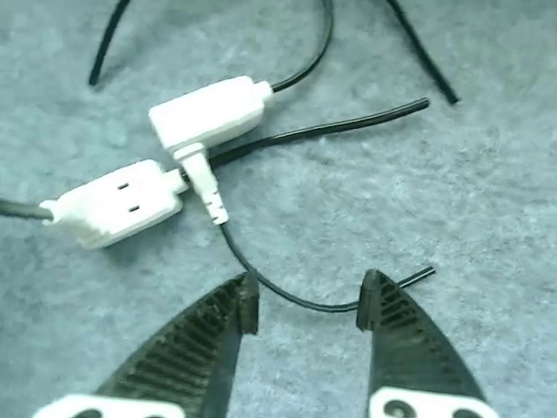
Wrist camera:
Say the depth of the plug near (203, 178).
A) 0.268 m
B) 0.182 m
B
Let me know the depth of the spot at pixel (8, 398).
A) 0.113 m
B) 0.206 m
B
How far is the spot at pixel (106, 103) from where the picture was taken?
A) 0.131 m
B) 0.084 m
C) 0.204 m
C
Please report the distance between the lens and the spot at pixel (532, 328).
A) 0.199 m
B) 0.099 m
A
What's the depth of the spot at pixel (302, 293) in this frame?
A) 0.306 m
B) 0.203 m
B
Quick one: depth of the spot at pixel (391, 127)?
A) 0.201 m
B) 0.099 m
A
